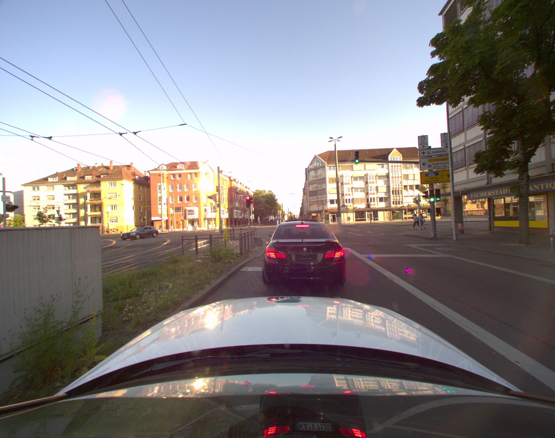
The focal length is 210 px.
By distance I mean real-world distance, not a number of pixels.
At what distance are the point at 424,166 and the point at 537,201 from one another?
6069mm

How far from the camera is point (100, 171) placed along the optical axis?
2539 inches

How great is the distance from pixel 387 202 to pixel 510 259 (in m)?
54.6

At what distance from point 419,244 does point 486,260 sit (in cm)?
405

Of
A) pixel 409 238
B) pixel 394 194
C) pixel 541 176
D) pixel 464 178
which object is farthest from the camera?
pixel 394 194

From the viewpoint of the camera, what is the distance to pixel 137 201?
206 ft

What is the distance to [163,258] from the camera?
30.1 ft

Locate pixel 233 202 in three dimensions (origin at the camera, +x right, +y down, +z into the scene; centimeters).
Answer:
(-1774, -568, 7666)

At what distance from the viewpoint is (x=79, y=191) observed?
59754 mm

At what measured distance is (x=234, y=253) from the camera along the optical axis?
28.0ft

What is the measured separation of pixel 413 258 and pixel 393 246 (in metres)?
3.46

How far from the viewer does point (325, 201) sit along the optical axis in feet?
187

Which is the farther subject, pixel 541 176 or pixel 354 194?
pixel 354 194

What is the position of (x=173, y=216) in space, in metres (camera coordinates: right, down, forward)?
(-30.33, -0.28, 58.55)

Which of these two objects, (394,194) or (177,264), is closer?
(177,264)

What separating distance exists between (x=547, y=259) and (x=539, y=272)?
1.99 metres

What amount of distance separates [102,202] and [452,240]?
74.4 meters

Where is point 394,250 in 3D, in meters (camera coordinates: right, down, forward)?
(4.99, 1.44, 9.21)

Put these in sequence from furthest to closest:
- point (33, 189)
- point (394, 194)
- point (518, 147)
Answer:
point (33, 189) > point (394, 194) > point (518, 147)

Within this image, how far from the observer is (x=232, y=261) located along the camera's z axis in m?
7.28

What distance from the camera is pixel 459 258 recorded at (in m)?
7.16

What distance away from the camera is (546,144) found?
11.4 m

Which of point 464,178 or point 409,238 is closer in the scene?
point 409,238
